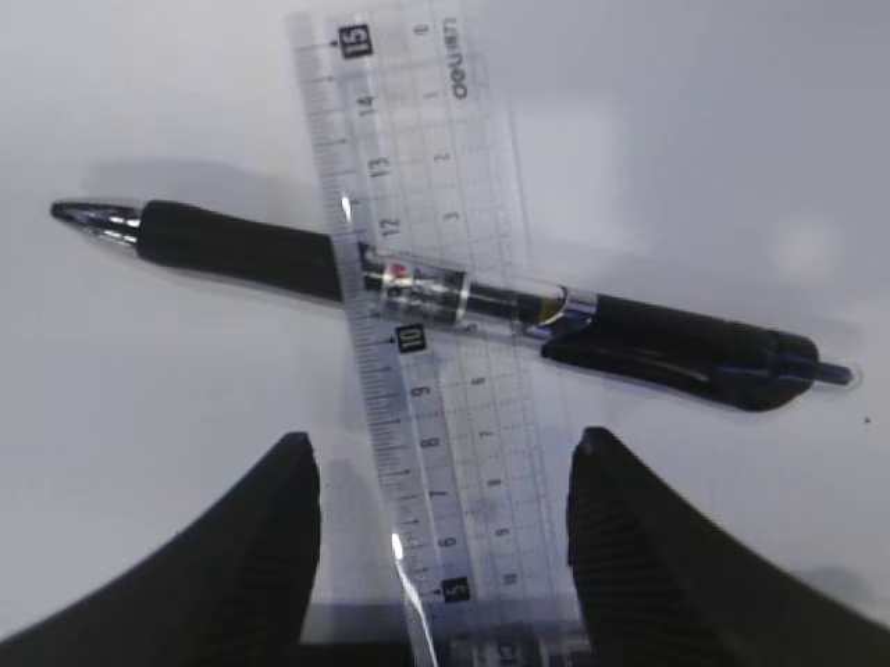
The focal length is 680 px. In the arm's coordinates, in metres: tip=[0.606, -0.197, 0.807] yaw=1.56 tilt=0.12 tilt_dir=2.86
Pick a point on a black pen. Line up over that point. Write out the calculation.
Black pen: at (251, 249)
Going straight down, the gripper lands at: (438, 422)
Offset right in the image ~ -0.032 m
Offset up in the image ~ 0.034 m
Image right, in the arm's axes = (cos(yaw), sin(yaw)) = (cos(1.56), sin(1.56)) = (0.011, 1.000)
Image up, in the arm's axes = (-sin(yaw), cos(yaw)) = (-1.000, 0.011)
Move = offset right * image right + offset up * image up = -0.032 * (0.011, 1.000) + 0.034 * (-1.000, 0.011) = (-0.034, -0.032) m
Goal = tip + move = (0.606, -0.197) + (-0.034, -0.032) = (0.572, -0.229) m
Distance to move = sqrt((-0.034)**2 + (-0.032)**2) = 0.047 m
Lined up already (within 0.02 m)? 0.047 >= 0.02, so no
